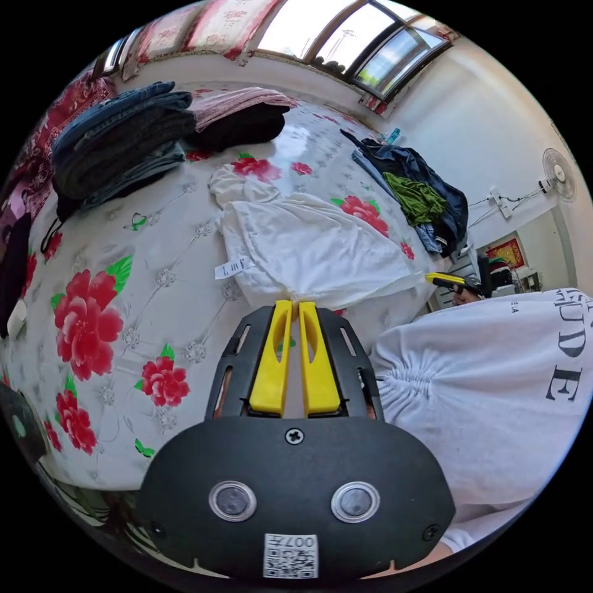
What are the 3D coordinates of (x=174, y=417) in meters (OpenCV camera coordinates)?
(-0.195, 0.183, 0.192)

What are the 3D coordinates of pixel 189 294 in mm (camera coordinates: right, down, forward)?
(-187, -12, 264)

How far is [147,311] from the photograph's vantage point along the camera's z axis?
226mm

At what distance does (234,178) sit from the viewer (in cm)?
35.6

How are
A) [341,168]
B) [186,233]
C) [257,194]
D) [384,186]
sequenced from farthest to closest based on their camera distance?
[384,186]
[341,168]
[257,194]
[186,233]

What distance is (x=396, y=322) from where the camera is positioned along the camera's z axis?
42.9 centimetres

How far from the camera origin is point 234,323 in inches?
11.09

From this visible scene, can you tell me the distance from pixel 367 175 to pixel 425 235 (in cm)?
40.6

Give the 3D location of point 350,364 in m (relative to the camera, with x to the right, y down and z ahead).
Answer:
(0.024, 0.030, 0.077)

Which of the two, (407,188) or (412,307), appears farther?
(407,188)

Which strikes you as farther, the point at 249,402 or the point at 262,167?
the point at 262,167

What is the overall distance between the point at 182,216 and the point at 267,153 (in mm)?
390

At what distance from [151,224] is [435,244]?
3.518 feet

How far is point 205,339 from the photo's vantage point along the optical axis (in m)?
0.256

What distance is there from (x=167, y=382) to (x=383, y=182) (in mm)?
1113

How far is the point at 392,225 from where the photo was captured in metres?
0.591

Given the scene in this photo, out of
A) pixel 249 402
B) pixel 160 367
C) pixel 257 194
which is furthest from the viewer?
pixel 257 194

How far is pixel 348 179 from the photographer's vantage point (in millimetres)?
582

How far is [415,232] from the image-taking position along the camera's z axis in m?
0.678

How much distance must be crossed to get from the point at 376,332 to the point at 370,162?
100.4 centimetres

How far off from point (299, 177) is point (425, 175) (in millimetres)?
951

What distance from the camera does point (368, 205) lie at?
0.565m

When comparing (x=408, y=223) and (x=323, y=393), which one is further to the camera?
(x=408, y=223)
